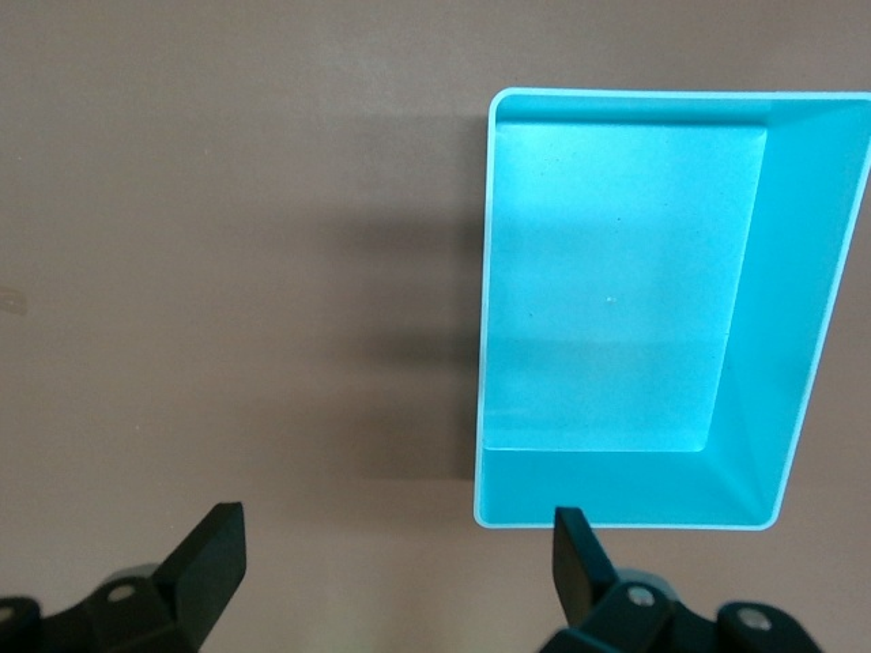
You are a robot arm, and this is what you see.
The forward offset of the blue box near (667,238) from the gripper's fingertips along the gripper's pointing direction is 289 mm.
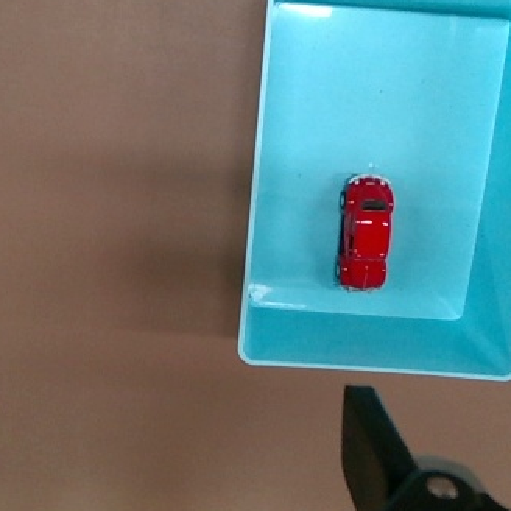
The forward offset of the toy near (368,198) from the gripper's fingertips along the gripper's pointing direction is 384 mm.
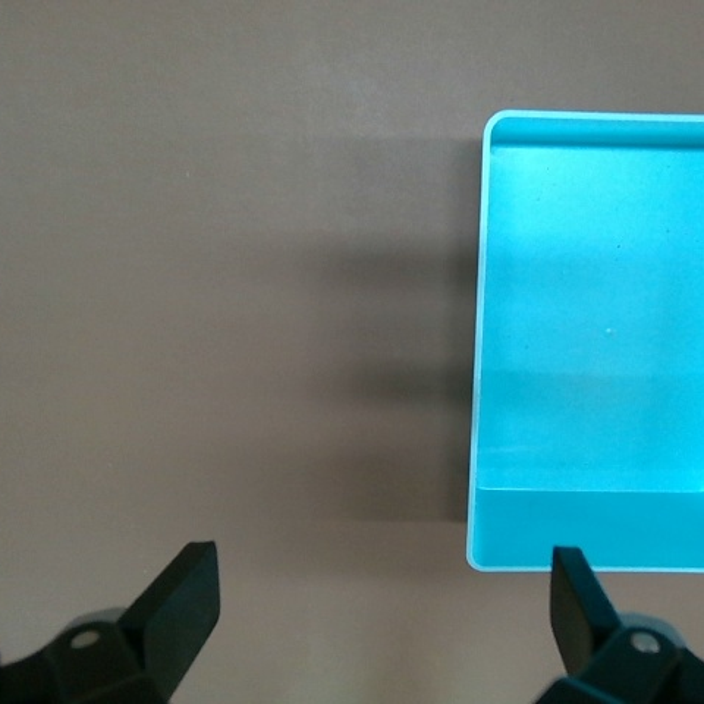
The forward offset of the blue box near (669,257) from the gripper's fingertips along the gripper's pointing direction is 300 mm.
